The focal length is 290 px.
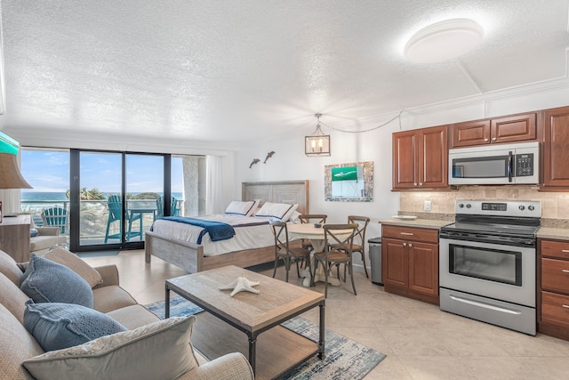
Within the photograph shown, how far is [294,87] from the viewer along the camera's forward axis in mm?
3117

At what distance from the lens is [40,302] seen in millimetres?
1477

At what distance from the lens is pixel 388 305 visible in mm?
3201

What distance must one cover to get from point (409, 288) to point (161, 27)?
3511 mm

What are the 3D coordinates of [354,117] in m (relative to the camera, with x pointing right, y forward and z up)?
(1.06, 4.36, 1.11)

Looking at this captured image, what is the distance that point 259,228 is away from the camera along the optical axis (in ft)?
14.8

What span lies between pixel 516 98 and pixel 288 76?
8.41ft

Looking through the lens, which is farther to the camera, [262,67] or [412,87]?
[412,87]

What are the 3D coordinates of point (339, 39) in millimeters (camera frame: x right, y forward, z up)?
(402, 2111, 1103)

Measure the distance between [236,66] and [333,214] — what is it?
3.11 metres

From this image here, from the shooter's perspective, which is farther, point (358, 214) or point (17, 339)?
point (358, 214)

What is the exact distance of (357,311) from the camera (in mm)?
3051

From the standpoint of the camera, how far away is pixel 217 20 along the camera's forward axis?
188cm

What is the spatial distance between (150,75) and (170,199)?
430 cm

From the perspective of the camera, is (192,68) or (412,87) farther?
(412,87)

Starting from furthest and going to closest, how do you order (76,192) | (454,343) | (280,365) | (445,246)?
(76,192) > (445,246) > (454,343) > (280,365)

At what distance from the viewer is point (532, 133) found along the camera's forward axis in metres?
2.83

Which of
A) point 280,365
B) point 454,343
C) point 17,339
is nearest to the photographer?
point 17,339

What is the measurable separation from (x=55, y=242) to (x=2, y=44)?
10.7ft

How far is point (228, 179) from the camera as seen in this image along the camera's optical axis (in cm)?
716

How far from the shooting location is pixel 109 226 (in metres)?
6.12

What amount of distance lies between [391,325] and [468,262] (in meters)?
1.03

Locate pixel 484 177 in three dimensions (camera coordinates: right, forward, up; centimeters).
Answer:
(215, 309, 13)
